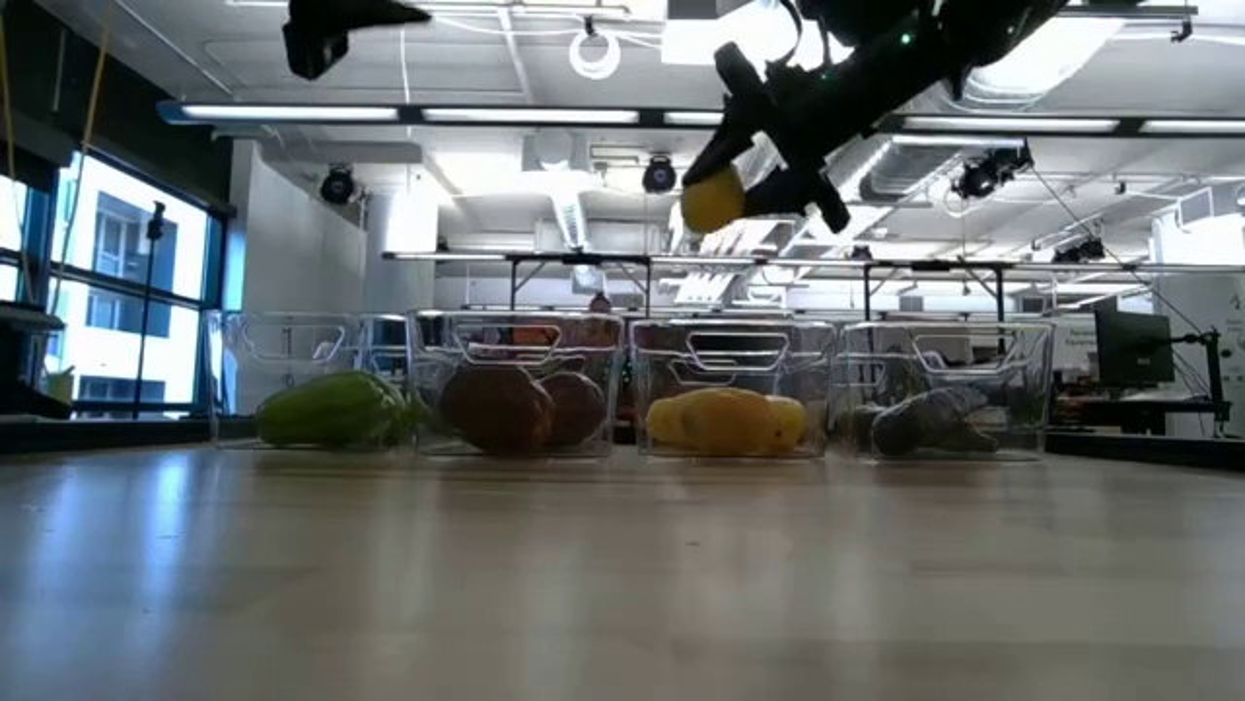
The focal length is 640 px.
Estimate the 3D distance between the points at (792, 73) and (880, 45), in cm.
7.8
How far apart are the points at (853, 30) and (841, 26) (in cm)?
1.0
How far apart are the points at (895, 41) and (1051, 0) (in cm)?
10.6
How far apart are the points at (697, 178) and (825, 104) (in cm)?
11.2
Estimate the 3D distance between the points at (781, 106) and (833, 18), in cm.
7.3
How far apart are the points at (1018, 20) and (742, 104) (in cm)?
19.5
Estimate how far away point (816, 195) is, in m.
0.551
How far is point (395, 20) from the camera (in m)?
0.427
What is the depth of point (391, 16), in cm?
42.4
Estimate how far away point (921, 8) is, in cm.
47.4
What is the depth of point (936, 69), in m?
0.460
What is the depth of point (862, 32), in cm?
49.0
